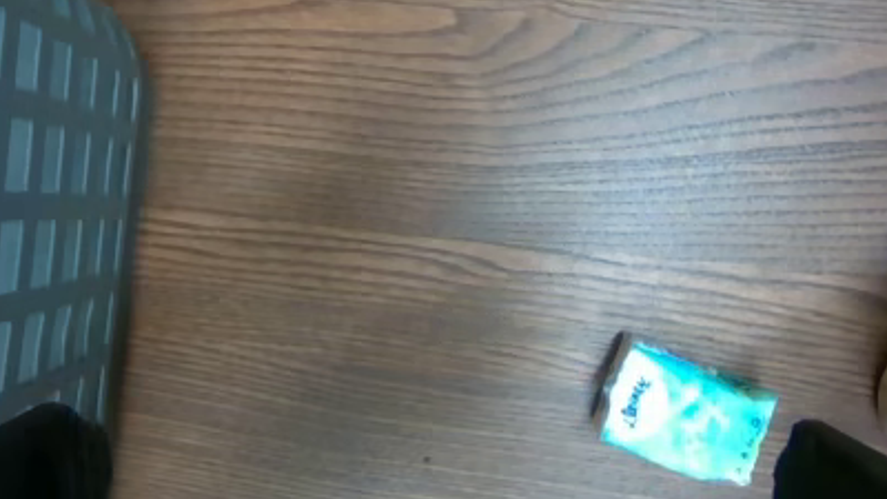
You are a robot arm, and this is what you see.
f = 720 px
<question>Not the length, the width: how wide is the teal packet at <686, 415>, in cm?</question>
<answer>4.9 cm.</answer>
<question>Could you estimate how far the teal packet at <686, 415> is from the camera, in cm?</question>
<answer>34.3 cm.</answer>
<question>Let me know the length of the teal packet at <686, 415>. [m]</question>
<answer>0.077 m.</answer>
